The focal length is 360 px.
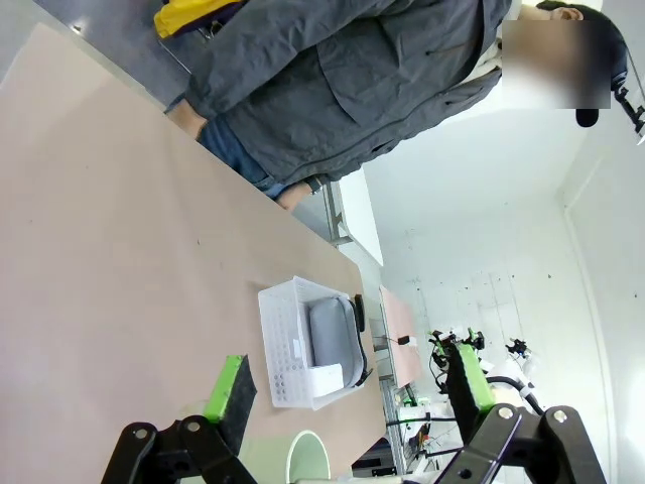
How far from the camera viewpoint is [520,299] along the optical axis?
10.756 ft

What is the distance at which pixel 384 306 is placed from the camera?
2.08m

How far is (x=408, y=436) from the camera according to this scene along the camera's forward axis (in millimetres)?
2047

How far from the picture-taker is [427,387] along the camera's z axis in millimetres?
3124

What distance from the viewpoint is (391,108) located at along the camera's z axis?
0.65 m

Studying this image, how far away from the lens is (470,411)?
104mm

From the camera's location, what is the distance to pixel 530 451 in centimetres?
8.5

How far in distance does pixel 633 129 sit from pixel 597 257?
1.31 metres

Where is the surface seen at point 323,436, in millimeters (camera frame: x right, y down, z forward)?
(-14, 358, 681)

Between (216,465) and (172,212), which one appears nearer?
(216,465)

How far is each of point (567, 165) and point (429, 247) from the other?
1.72 metres

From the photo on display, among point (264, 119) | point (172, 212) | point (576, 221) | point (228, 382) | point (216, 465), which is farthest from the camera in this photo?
point (576, 221)

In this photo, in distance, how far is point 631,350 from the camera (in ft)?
7.11

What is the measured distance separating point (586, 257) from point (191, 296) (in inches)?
145.90

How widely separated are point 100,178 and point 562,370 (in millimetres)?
3707

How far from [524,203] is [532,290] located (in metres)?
0.97

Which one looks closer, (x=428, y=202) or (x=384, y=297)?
(x=384, y=297)

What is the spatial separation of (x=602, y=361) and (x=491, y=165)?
84.30 inches

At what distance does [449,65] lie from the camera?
1.882ft

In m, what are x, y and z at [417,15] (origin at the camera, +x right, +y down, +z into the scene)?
(0.144, -0.400, 0.493)

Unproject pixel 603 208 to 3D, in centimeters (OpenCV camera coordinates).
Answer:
(240.7, -45.3, 255.4)

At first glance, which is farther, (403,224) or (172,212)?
(403,224)

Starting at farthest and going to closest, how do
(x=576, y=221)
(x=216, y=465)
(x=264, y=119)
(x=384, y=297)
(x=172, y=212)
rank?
(x=576, y=221), (x=384, y=297), (x=264, y=119), (x=172, y=212), (x=216, y=465)
